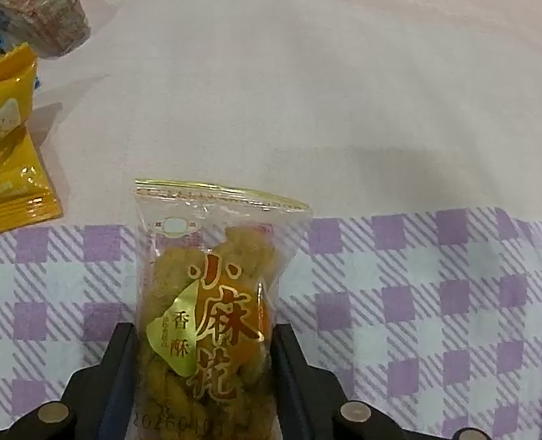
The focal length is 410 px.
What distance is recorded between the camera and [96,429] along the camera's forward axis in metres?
0.07

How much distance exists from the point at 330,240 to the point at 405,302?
1.38 inches

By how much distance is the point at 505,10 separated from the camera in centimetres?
21.3

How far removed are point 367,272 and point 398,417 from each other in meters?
0.05

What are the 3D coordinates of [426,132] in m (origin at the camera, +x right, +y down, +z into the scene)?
(0.067, -0.037, 0.162)

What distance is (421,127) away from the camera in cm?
16.3

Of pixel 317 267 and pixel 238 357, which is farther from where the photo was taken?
pixel 317 267

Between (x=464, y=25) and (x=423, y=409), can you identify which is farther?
(x=464, y=25)

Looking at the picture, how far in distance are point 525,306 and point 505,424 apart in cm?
4.7

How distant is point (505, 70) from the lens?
19.0cm

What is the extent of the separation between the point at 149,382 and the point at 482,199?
0.474ft

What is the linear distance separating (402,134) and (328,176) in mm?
40

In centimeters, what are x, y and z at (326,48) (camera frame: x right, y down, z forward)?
(2.6, -7.5, 16.8)

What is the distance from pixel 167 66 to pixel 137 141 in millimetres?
36

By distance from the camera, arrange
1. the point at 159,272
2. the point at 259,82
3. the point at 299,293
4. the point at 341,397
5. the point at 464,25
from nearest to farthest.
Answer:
1. the point at 341,397
2. the point at 159,272
3. the point at 299,293
4. the point at 259,82
5. the point at 464,25

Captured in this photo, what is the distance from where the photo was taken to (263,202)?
0.411 feet

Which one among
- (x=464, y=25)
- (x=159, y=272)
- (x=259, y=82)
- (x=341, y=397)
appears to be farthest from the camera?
(x=464, y=25)

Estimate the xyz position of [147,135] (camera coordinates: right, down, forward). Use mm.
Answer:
(-44, -31, 141)

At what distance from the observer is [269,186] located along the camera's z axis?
0.14 meters

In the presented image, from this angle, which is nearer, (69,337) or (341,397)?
(341,397)

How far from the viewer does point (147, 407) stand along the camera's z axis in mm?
95

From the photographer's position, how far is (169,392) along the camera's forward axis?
0.10 metres

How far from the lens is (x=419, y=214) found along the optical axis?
5.83 inches
